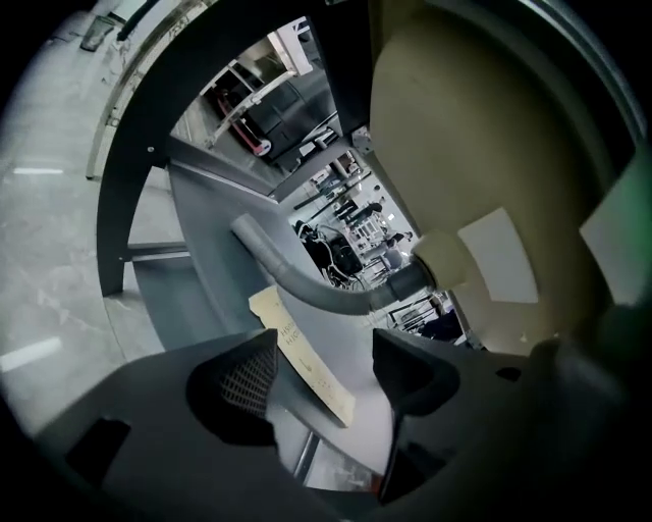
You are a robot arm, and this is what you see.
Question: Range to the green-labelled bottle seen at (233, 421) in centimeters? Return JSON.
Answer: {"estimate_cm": null}

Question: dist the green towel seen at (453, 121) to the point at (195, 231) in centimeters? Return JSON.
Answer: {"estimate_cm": null}

